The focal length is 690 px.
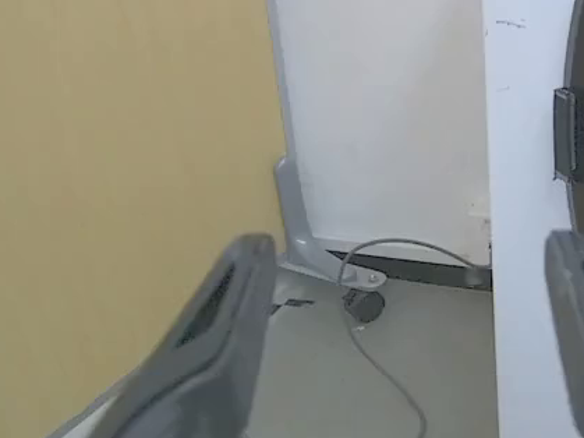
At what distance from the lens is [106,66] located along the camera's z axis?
0.896m

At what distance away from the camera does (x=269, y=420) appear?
3.180 feet

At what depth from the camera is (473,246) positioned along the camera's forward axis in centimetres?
112.5

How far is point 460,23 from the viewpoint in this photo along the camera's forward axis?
0.983 m

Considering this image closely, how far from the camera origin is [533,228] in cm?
47.7

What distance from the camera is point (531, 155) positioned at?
0.456m

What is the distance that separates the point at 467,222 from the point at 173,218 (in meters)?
0.466

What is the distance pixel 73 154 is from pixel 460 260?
2.059 ft

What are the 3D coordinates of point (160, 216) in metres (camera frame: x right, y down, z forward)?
(-0.179, -0.002, 1.004)

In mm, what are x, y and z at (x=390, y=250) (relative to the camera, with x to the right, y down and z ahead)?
(176, 58, 1221)

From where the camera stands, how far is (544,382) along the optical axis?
20.92 inches

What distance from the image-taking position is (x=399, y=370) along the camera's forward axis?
1.011 metres

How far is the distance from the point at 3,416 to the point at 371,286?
1.845 feet

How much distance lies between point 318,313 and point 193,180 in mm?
336

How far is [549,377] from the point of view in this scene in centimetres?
52.4

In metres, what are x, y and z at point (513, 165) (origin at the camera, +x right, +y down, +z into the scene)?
(0.156, -0.038, 0.466)
